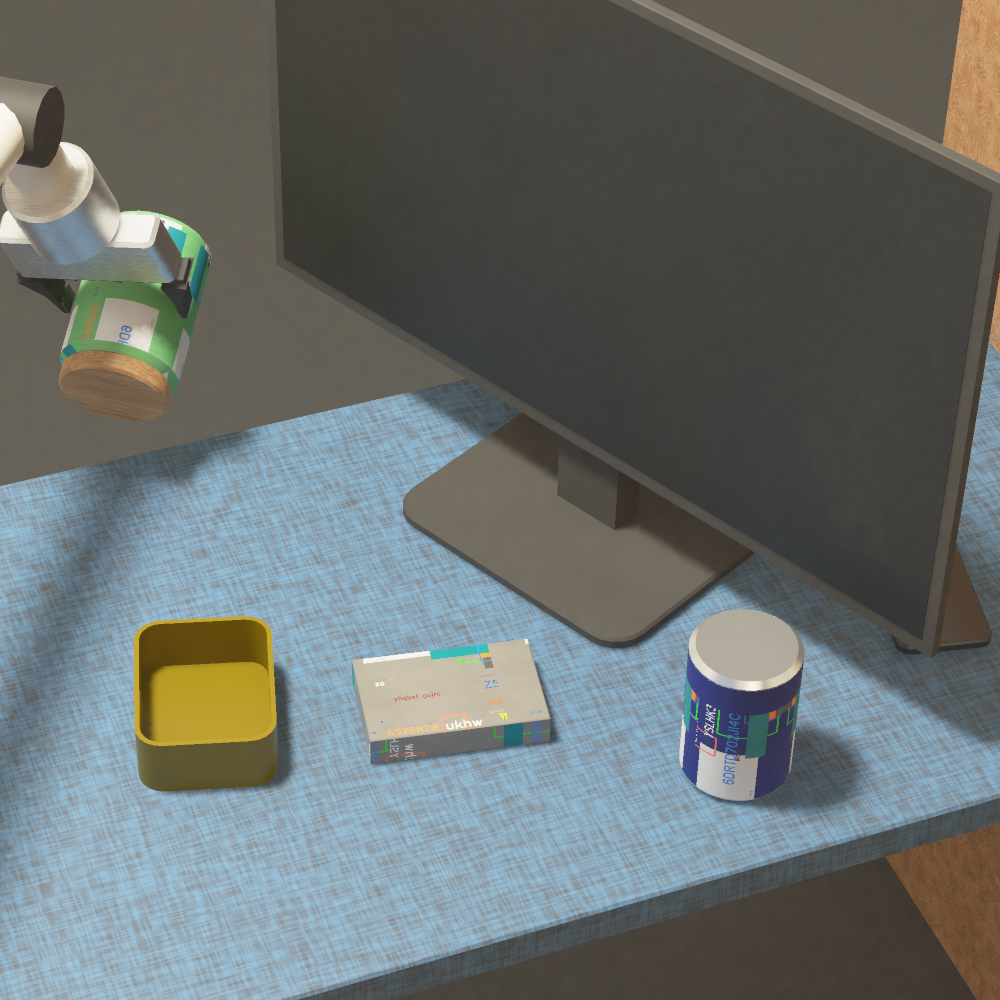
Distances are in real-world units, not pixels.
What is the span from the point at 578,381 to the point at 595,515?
12.3 centimetres

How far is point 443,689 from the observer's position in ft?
6.621

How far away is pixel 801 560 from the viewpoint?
79.25 inches

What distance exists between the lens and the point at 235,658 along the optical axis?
81.05 inches

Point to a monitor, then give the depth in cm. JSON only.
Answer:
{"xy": [648, 297], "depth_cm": 198.9}

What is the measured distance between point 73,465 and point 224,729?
1.206 metres

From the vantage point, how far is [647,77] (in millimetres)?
1885

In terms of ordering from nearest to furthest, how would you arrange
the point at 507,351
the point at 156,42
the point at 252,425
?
the point at 507,351 < the point at 252,425 < the point at 156,42

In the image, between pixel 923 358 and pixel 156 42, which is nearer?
pixel 923 358

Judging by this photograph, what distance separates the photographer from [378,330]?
3356 millimetres

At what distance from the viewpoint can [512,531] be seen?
215.6 centimetres

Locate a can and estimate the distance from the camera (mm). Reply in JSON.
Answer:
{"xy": [740, 704], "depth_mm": 1914}

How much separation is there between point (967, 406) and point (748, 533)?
250 millimetres

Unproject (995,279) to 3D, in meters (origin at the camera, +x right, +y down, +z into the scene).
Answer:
(0.290, -0.129, 1.769)

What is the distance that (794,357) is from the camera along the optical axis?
1918mm

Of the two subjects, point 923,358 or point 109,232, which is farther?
point 109,232

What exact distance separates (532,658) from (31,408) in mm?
1327

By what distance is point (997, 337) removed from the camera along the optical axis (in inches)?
91.75

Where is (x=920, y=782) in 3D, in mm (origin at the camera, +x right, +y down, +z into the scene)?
(277, 186, 1994)
